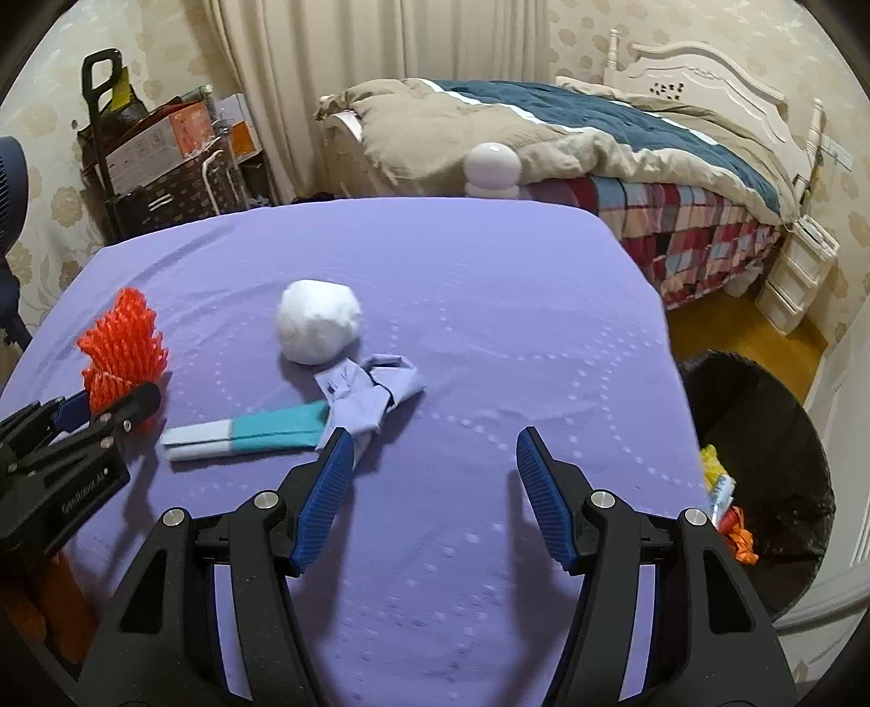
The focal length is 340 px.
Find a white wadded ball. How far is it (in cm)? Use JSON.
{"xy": [318, 315], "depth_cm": 14.3}
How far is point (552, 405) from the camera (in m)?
0.146
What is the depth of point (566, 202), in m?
0.397
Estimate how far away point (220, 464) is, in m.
0.131
